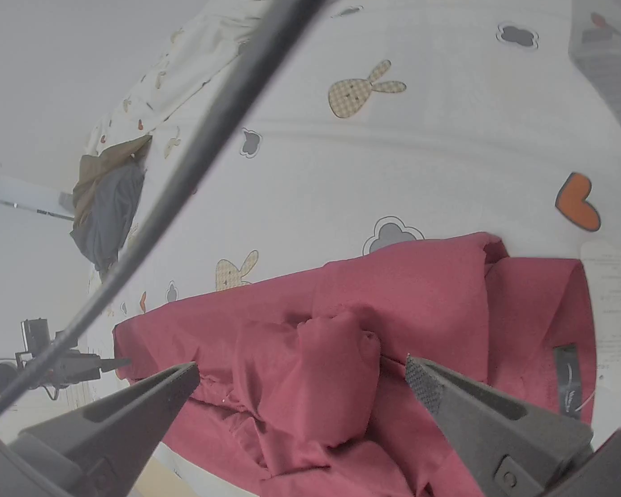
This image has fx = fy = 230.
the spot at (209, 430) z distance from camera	23.4 cm
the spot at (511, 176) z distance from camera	13.2 cm
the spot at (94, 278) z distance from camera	75.9 cm
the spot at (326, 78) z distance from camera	24.3 cm
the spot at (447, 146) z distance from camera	16.1 cm
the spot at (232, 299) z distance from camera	24.1 cm
